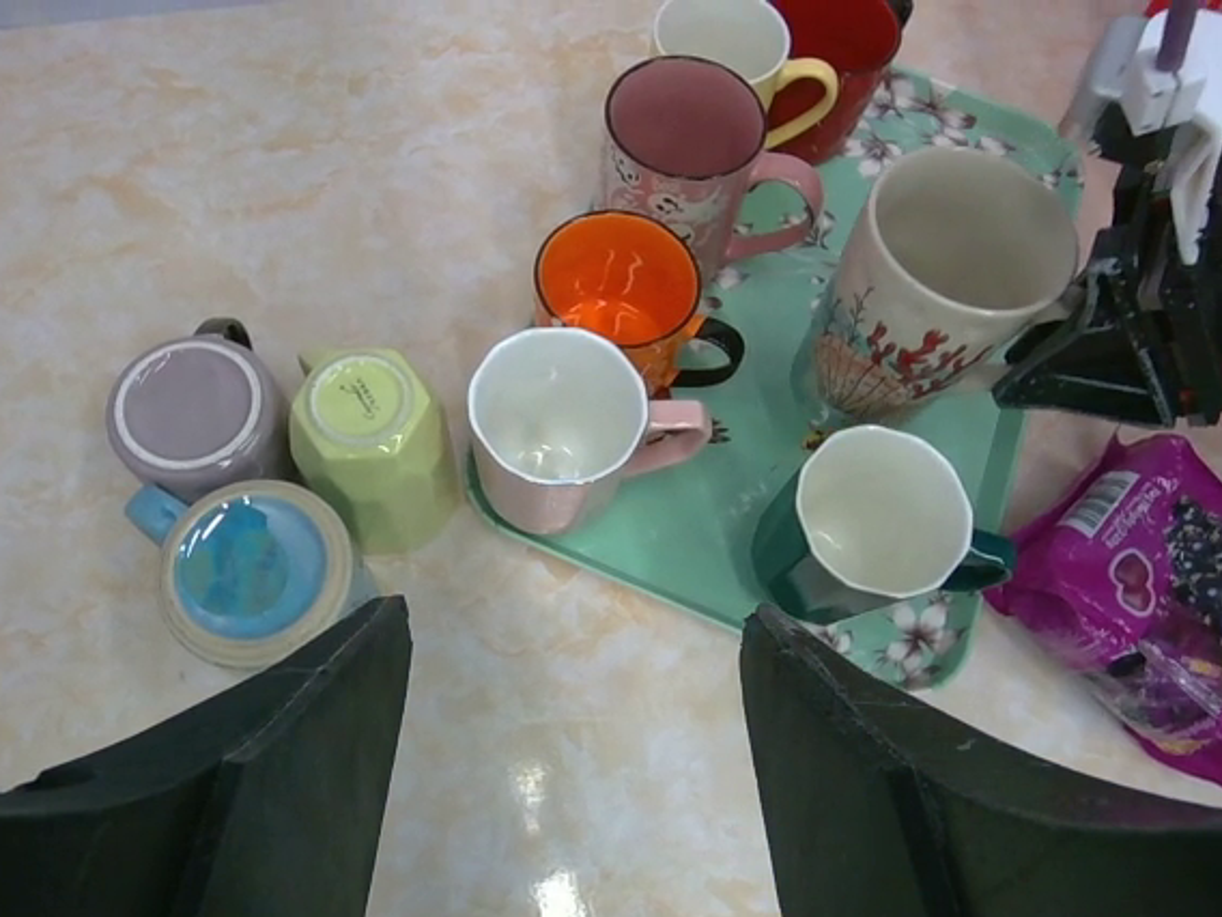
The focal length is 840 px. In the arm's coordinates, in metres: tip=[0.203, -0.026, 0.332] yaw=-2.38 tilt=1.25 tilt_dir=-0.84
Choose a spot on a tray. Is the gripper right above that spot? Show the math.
Tray: pixel (717, 537)
Going straight down, the gripper lands at: (533, 777)
Gap right in the image ≈ 0.107 m
Gap up in the image ≈ 0.136 m
Image right, in the arm's axes = (cos(yaw), sin(yaw)) = (cos(-2.38), sin(-2.38)) = (-0.724, -0.690)
Image up, in the arm's axes = (-sin(yaw), cos(yaw)) = (0.690, -0.724)
Move = gap right · image right + gap up · image up = 0.107 · (-0.724, -0.690) + 0.136 · (0.690, -0.724) = (0.016, -0.172) m
New position = tip + move = (0.203, -0.026) + (0.016, -0.172) = (0.219, -0.198) m
Distance to move = √(0.016² + (-0.172)²) = 0.173 m
Lined up (within 0.02 m)? 0.173 ≥ 0.02, so no
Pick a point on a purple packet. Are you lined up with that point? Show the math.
Purple packet: pixel (1156, 584)
Going straight down, the gripper lands at: (533, 777)
Gap right in the image ≈ 0.327 m
Gap up in the image ≈ 0.092 m
Image right, in the arm's axes = (cos(yaw), sin(yaw)) = (cos(-2.38), sin(-2.38)) = (-0.724, -0.690)
Image up, in the arm's axes = (-sin(yaw), cos(yaw)) = (0.690, -0.724)
Move = gap right · image right + gap up · image up = 0.327 · (-0.724, -0.690) + 0.092 · (0.690, -0.724) = (-0.173, -0.292) m
New position = tip + move = (0.203, -0.026) + (-0.173, -0.292) = (0.030, -0.318) m
Distance to move = √((-0.173)² + (-0.292)²) = 0.339 m
Lined up (within 0.02 m)? 0.339 ≥ 0.02, so no
